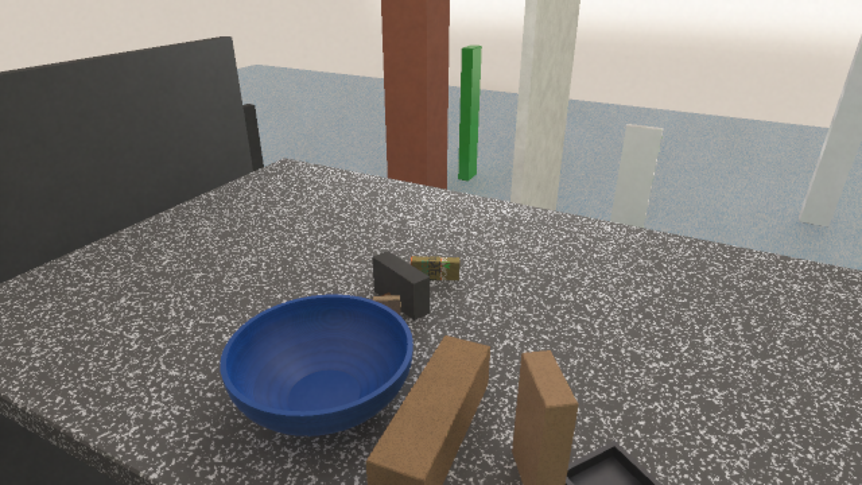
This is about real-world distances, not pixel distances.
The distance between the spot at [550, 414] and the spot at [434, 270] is 31.2 centimetres.
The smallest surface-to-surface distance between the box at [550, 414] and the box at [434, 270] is 24.5 centimetres.
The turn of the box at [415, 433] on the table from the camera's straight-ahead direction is 22 deg.
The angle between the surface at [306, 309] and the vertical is 9 deg.
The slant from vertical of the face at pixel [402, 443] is 90 deg.
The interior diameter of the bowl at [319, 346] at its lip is 14.2 centimetres.
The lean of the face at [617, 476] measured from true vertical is 90 deg.
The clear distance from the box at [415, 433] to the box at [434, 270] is 15.7 centimetres.
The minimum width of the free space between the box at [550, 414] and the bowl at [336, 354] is 8.7 centimetres.
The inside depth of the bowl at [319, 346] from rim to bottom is 5.1 centimetres.
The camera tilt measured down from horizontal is 28 deg.
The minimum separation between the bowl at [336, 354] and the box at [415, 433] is 0.9 centimetres.
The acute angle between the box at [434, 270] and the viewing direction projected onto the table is 87 deg.
